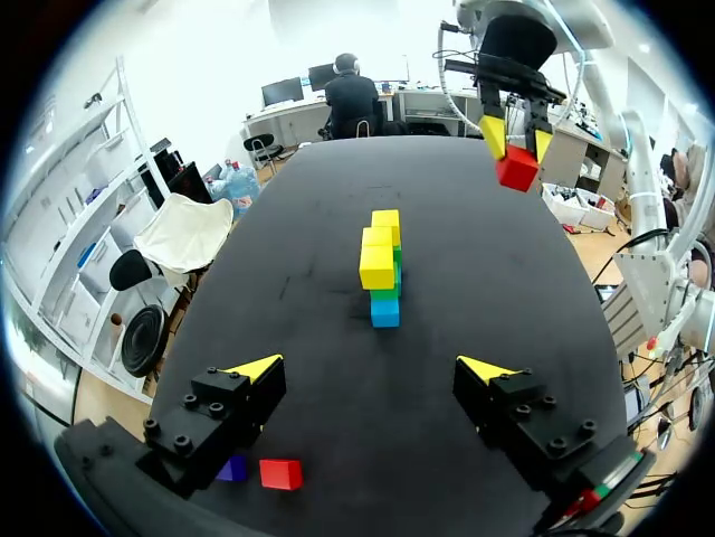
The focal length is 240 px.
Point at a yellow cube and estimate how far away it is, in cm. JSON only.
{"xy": [375, 257], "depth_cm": 22.1}
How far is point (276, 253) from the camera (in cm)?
37.5
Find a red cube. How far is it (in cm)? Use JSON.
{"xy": [517, 168], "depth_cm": 15.6}
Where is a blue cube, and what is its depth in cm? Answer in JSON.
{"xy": [383, 310], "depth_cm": 25.1}
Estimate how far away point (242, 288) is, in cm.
33.3
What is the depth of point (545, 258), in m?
0.307
